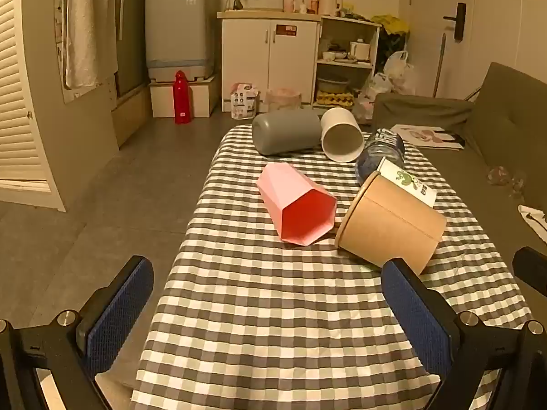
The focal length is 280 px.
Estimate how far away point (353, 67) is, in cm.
208.7
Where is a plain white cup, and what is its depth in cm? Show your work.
Pixel: (340, 135)
Opposite edges: (321, 135), (362, 134)
Size in the image = sqrt((362 - 321)**2 + (135 - 134)**2) = 41 px
Physical size ~ 7.0 cm
Depth = focal length * physical size / size in the image = 280 * 7.0 / 41 = 47.8 cm
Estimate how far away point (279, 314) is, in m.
0.215
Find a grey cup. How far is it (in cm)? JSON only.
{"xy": [286, 131], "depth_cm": 43.5}
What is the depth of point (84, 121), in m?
1.144
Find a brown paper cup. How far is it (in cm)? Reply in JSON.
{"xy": [390, 224], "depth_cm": 21.8}
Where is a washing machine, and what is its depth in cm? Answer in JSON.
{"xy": [179, 29], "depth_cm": 167.7}
